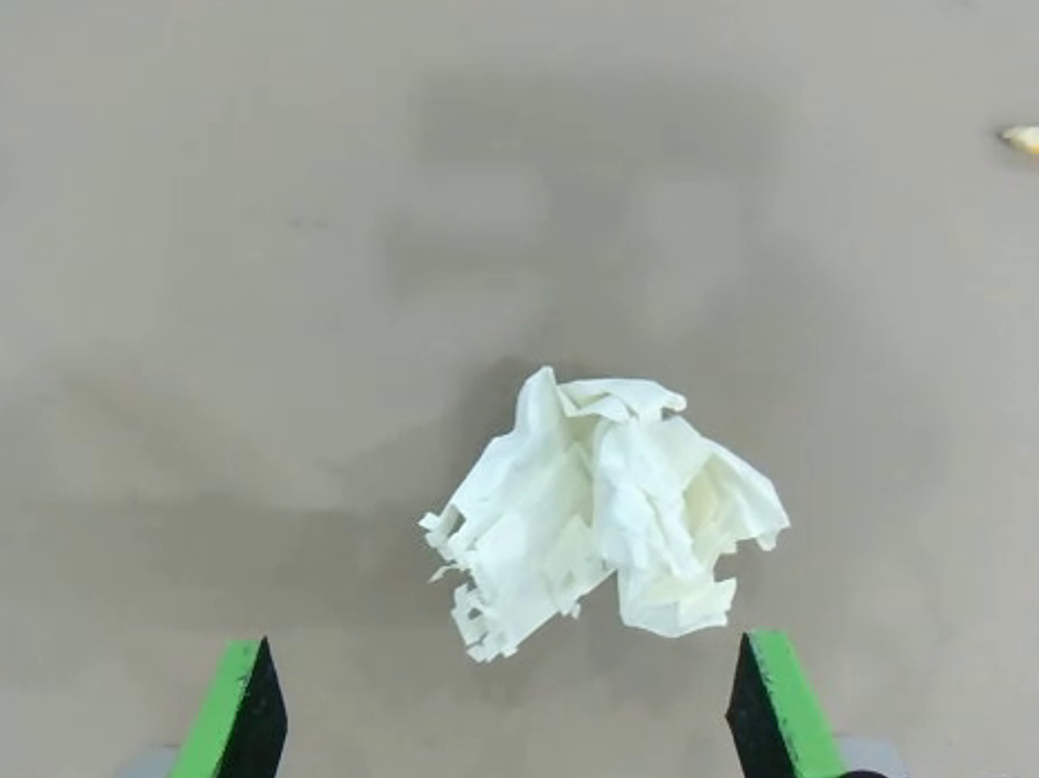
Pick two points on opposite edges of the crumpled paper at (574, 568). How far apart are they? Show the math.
True span ~ 6.3 cm
Edges: (508, 657), (685, 422)
Span in pixels = sqrt((685 - 508)**2 + (657 - 422)**2) = 294 px
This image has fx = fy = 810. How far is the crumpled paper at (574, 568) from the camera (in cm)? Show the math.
Depth = focal length * true span / span in pixels = 810 * 6.3 / 294 = 17.4 cm
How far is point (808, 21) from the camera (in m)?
0.163
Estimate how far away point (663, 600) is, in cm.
15.7
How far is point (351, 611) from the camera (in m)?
0.195
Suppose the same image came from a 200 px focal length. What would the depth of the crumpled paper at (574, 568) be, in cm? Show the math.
Depth = focal length * true span / span in pixels = 200 * 6.3 / 294 = 4.3 cm
